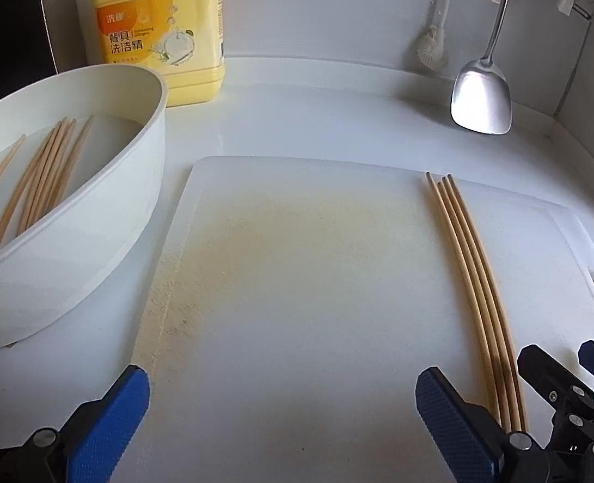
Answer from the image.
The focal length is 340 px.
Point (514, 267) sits 0.21 metres from the camera.
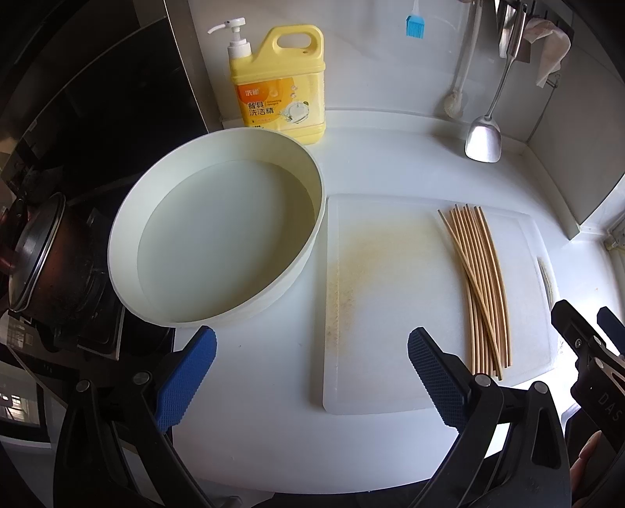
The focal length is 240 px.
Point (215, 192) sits 0.32 metres from the camera.
